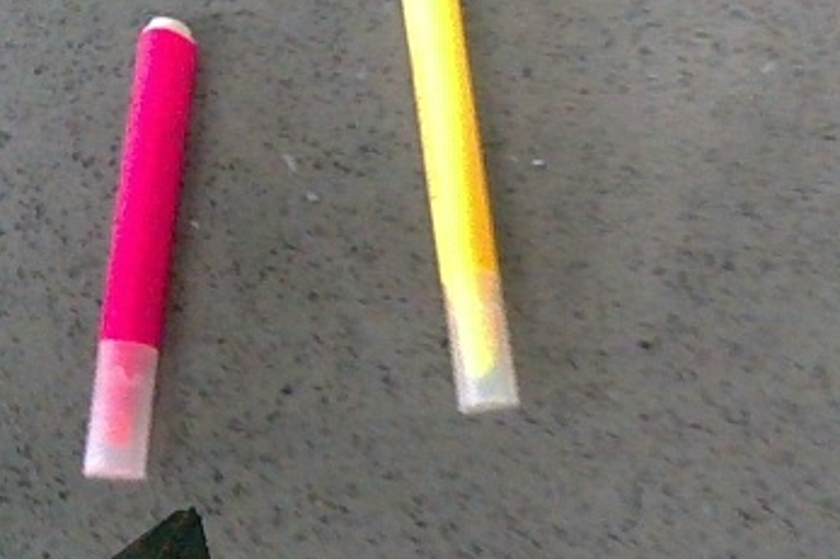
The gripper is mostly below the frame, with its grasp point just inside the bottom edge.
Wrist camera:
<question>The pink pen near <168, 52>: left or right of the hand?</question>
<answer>left</answer>
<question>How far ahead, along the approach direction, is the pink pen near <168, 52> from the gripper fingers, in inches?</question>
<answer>around 7.9 inches</answer>
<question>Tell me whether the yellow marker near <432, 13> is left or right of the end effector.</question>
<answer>left</answer>
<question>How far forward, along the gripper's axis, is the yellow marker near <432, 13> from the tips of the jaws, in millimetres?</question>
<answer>around 206 millimetres</answer>
